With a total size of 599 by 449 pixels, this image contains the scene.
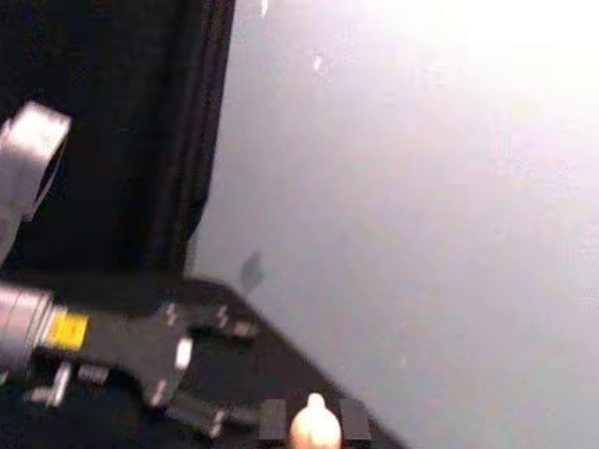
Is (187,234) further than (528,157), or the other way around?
(187,234)

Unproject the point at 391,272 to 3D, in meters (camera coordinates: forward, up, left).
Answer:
(0.607, -0.053, -0.102)

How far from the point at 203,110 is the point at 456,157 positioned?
1.761ft

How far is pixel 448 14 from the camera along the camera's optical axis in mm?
565

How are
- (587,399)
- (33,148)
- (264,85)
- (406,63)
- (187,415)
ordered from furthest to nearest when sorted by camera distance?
1. (264,85)
2. (406,63)
3. (587,399)
4. (187,415)
5. (33,148)

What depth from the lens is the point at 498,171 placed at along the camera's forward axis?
0.51 m

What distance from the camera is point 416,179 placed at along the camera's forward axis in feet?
1.93

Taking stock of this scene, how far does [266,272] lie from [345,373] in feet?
0.72

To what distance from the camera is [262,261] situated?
2.727 ft

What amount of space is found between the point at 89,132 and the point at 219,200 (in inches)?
9.59

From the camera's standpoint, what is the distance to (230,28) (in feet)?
3.15

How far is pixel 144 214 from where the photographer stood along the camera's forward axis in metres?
0.99

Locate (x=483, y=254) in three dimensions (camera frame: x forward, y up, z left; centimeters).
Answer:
(51.2, -2.8, -17.1)

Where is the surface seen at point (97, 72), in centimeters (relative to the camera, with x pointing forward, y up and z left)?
(88.8, 24.7, 32.9)

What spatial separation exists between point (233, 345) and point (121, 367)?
0.310ft

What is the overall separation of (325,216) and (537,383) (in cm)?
33.7

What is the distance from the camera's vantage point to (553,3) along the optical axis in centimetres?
47.2

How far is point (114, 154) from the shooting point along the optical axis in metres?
0.94

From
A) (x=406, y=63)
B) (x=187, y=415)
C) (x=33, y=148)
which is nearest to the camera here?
(x=33, y=148)

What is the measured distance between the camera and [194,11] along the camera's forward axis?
928mm

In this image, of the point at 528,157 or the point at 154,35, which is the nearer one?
the point at 528,157

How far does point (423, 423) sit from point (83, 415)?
333 mm

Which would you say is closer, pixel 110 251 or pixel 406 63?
pixel 406 63
